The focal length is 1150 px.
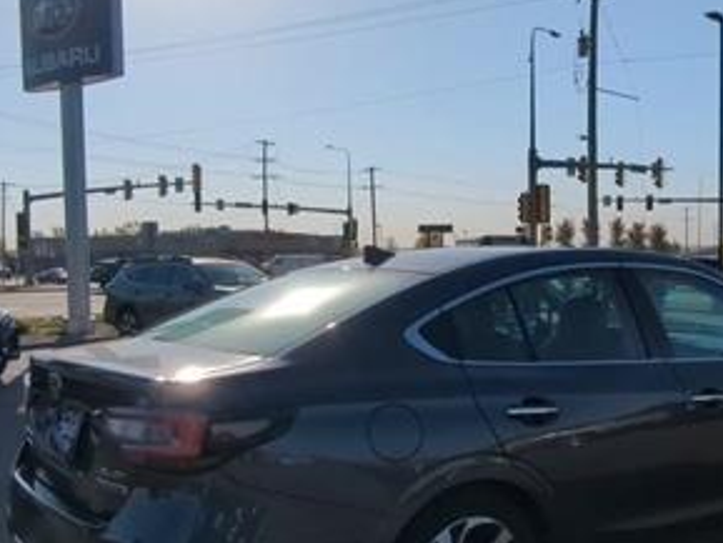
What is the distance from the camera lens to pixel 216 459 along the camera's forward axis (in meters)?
3.63

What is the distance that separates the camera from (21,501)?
445 centimetres

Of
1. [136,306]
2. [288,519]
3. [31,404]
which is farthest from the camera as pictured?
[136,306]

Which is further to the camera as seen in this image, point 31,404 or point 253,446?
point 31,404

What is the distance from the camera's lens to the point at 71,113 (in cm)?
2487

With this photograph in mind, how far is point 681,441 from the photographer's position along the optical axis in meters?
4.67

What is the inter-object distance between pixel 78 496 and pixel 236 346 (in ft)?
2.49

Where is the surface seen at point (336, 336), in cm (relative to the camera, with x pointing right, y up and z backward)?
(-8, -23, -404)

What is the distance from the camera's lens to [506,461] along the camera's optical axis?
4.05 m

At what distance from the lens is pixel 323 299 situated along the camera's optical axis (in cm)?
455

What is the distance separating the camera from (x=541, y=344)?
14.6 ft

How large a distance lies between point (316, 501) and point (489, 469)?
0.67m

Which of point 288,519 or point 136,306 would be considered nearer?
point 288,519

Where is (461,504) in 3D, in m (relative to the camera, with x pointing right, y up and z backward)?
(0.35, -0.82, -3.99)

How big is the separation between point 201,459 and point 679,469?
2098 mm

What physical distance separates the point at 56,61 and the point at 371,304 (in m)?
22.0

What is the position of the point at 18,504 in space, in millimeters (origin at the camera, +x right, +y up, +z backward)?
(-1283, -882, -4484)

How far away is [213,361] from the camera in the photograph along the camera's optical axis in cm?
407

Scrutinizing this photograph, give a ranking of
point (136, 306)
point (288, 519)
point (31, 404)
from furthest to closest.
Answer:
point (136, 306)
point (31, 404)
point (288, 519)

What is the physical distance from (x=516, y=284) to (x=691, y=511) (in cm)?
126

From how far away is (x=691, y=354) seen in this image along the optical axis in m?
4.91

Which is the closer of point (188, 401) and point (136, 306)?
point (188, 401)

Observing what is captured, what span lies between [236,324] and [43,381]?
75cm
